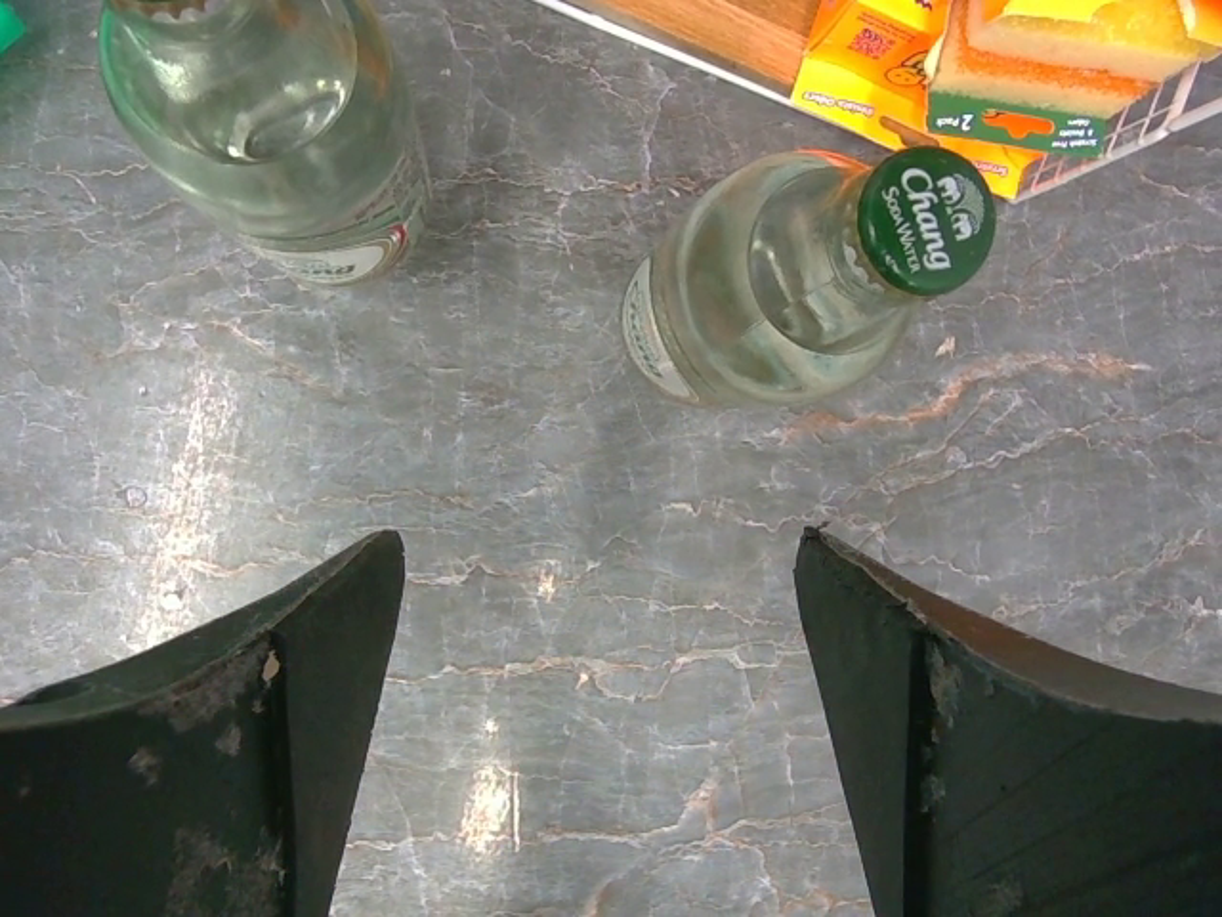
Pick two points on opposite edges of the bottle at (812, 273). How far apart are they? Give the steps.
Real span ≈ 5.7 cm
Edge pixels: (724, 182), (887, 352)
Apparent span = √((887 - 724)² + (352 - 182)²) = 236 px
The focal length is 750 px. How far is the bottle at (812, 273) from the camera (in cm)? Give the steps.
Distance from the camera = focal length · real span / apparent span = 750 · 5.7 / 236 = 18.1 cm
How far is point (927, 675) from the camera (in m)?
0.091
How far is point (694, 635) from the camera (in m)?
0.306
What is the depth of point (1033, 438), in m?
0.326
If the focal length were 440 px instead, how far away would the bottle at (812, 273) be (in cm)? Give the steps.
Distance from the camera = focal length · real span / apparent span = 440 · 5.7 / 236 = 10.6 cm
